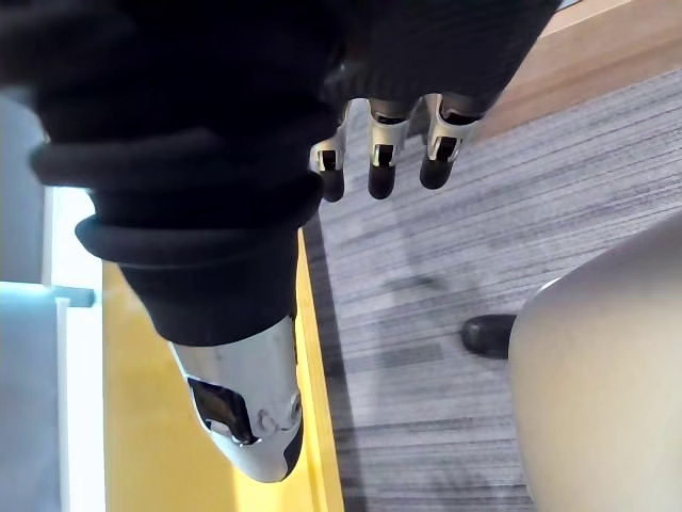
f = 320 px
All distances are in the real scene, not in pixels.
- Distance (pixel <293, 281>, pixel <47, 273>): 1139 millimeters.
- Distance (pixel <441, 164>, pixel <466, 93>): 85 millimeters.
- Distance (pixel <125, 143>, pixel <485, 69>): 76 millimeters.
- pixel <47, 273> range from camera: 892 millimeters.
- camera-nearest of pixel <466, 93> and pixel <293, 281>: Pixel <293, 281>.
- lens-to-pixel <45, 258> distance: 895 millimeters.
